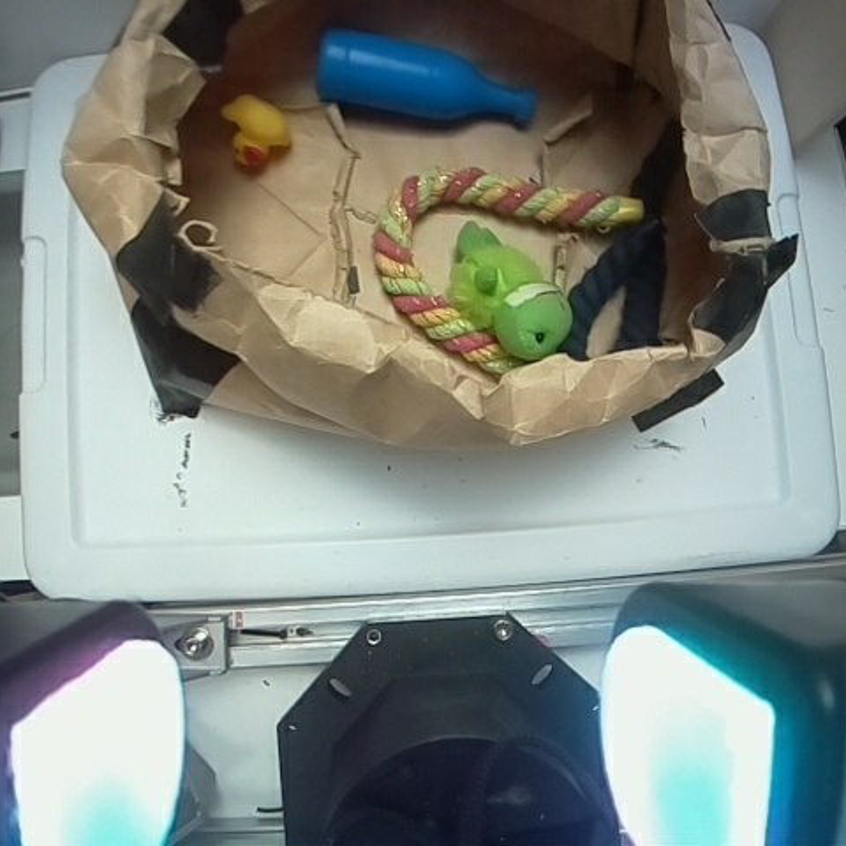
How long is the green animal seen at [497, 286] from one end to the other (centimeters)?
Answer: 6.8 centimeters
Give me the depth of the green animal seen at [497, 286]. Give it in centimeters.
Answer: 28.0 centimeters
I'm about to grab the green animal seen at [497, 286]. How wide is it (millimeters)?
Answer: 45 millimeters
